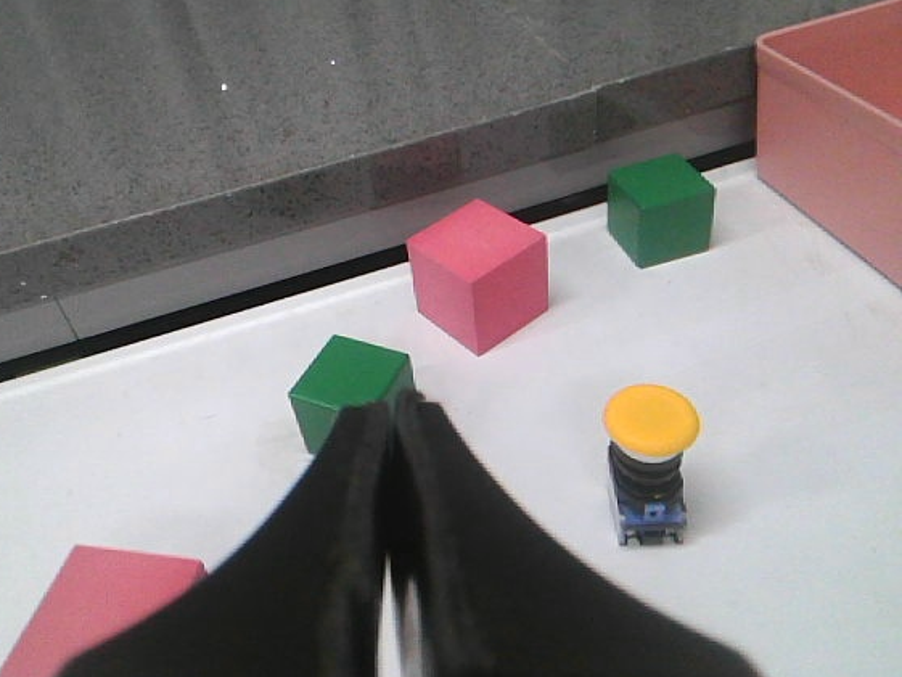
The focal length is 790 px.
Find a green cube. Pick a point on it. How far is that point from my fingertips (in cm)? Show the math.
Where the fingertips would meet: pixel (385, 501), depth: about 11.6 cm
Green cube: pixel (348, 389), depth: about 40.7 cm
Ahead = object depth - fingertip depth = 40.7 - 11.6 = 29.1 cm
Right of the fingertips: about -2.0 cm
Down from the fingertips: about 2.5 cm
Total distance = sqrt(ahead^2 + right^2 + down^2) = sqrt(29.1^2 + (-2.0)^2 + 2.5^2) = 29.3 cm
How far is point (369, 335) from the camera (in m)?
0.506
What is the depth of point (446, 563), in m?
0.071
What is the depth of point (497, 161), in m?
0.518
